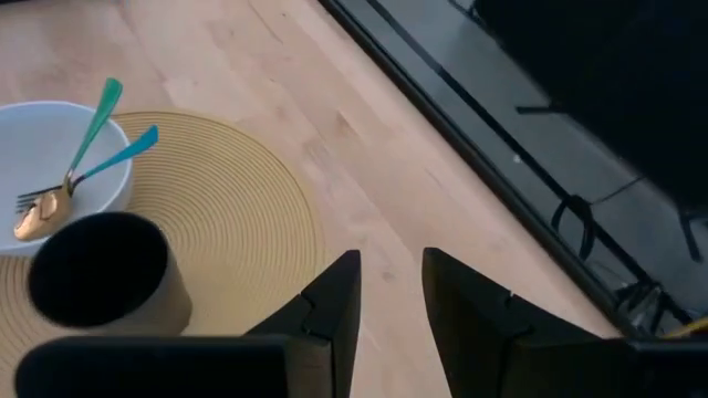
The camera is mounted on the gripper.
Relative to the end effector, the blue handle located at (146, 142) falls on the left.
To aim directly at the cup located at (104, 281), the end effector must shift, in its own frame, down.
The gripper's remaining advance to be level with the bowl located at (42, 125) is 24 centimeters.
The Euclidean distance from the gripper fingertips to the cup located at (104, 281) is 25 centimeters.
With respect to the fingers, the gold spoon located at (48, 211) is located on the left.
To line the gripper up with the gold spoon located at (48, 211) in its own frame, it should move 29 centimeters left and 7 centimeters down.
